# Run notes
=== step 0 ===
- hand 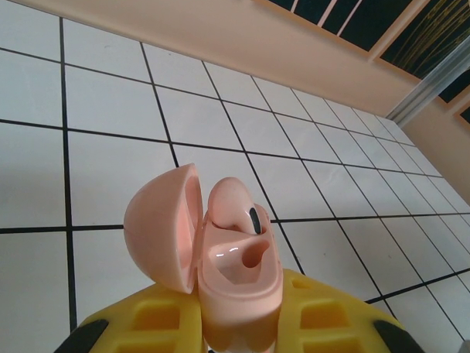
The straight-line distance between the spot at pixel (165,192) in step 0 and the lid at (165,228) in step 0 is 1.0 centimeters.
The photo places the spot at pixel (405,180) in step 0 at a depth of 59.1 centimeters.
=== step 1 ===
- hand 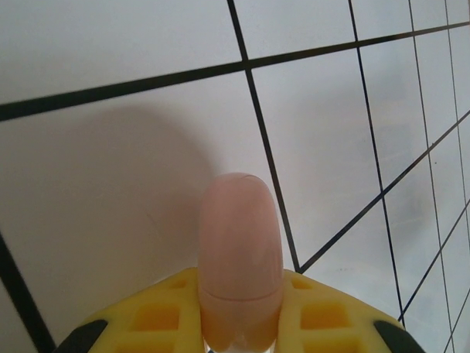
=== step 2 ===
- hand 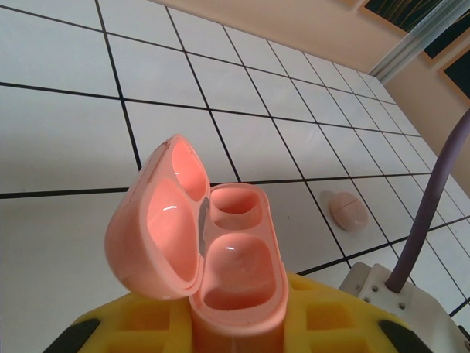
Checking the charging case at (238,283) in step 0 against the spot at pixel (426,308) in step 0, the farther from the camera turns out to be the spot at pixel (426,308) in step 0.
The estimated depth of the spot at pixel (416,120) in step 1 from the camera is 25.4 centimeters.
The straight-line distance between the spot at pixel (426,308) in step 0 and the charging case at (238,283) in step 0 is 38.0 centimeters.
